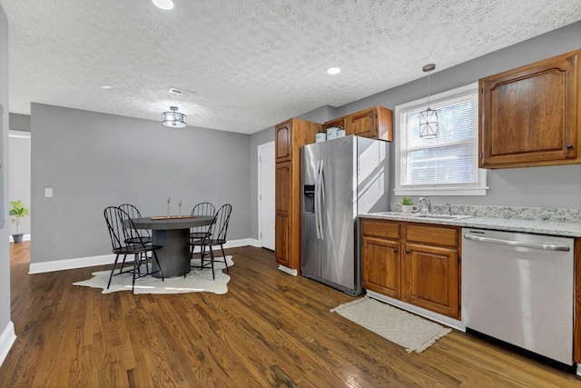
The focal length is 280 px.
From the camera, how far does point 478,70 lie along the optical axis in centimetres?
284

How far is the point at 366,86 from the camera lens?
362 cm

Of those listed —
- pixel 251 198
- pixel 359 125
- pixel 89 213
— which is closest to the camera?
pixel 359 125

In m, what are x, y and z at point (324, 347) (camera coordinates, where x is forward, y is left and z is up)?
(2.12, -0.26, -1.18)

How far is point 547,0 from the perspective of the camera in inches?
79.4

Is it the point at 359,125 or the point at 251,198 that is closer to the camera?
the point at 359,125

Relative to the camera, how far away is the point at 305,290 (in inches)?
133

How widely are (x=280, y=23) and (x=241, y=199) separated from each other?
4.34 metres

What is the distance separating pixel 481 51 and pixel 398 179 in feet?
5.11

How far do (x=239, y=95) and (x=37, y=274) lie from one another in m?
3.92

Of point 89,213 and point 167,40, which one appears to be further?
point 89,213

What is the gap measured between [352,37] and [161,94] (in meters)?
2.71

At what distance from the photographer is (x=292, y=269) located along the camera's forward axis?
4.02 meters

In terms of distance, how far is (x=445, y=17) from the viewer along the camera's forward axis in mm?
2207

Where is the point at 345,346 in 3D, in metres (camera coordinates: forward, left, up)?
(2.13, -0.42, -1.18)

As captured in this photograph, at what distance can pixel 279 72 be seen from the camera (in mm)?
3170

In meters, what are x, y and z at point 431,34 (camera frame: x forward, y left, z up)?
(2.43, -1.24, 1.40)

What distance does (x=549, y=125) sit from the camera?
213 cm

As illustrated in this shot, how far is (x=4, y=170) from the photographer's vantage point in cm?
210

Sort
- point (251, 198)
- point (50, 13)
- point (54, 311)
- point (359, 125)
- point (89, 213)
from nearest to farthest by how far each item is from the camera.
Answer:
point (50, 13), point (54, 311), point (359, 125), point (89, 213), point (251, 198)

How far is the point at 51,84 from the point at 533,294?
539 cm

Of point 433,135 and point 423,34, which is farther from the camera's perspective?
point 433,135

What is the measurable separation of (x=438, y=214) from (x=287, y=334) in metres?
2.06
